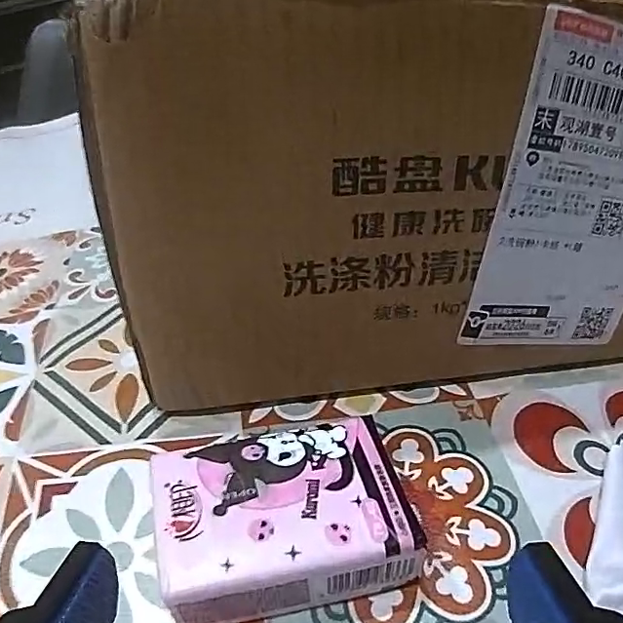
Would a computed width ratio of the cardboard box at <299, 136> over the pink tissue pack at <278, 519> above one be a mistake? Return JSON.
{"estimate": "no"}
Should the robot plan a narrower path for the cardboard box at <299, 136> than for the pink tissue pack at <278, 519>? Return JSON.
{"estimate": "no"}
